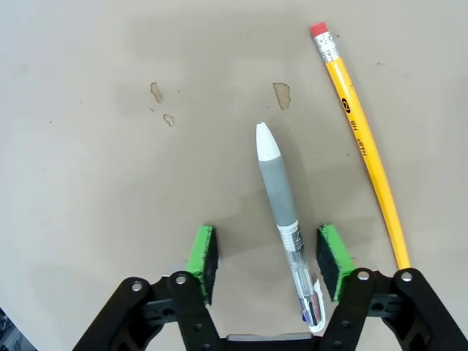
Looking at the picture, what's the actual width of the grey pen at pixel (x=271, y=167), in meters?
My estimate is 0.010m.

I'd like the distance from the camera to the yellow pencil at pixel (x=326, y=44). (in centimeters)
11.4cm or so.

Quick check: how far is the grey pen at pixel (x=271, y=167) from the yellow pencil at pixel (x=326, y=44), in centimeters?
About 5.9cm.

